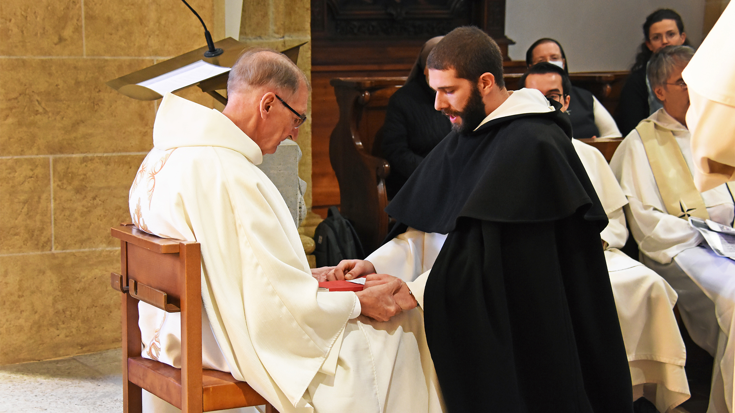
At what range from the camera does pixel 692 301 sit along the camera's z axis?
11.4 ft

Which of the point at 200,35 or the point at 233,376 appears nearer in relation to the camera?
the point at 233,376

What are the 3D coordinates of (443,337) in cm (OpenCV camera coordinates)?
(26, 44, 236)

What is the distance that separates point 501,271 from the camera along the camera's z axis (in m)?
2.37

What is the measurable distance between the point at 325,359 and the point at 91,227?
229 centimetres

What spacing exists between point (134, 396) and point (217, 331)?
0.51 metres

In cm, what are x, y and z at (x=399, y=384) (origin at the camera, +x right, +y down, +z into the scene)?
(10, 58, 227)

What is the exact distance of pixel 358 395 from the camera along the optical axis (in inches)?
82.9

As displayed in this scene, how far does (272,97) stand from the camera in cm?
219

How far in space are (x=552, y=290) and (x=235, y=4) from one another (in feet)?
9.06

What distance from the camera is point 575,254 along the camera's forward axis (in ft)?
8.24

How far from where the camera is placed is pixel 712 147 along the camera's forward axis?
135 cm

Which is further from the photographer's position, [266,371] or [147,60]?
[147,60]

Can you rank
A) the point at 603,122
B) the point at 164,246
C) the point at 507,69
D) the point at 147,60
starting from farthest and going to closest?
the point at 507,69
the point at 603,122
the point at 147,60
the point at 164,246

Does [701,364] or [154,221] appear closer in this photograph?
[154,221]

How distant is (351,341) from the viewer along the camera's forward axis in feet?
7.17

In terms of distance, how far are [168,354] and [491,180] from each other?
1.22 metres

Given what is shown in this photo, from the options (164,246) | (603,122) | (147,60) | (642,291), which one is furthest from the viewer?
(603,122)

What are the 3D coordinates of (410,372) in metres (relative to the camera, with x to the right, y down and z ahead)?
(0.14, 0.55, 2.33)

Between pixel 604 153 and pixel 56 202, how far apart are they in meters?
3.11

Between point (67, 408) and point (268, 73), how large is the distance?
6.75ft

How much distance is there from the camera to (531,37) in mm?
7430

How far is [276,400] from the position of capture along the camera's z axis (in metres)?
1.96
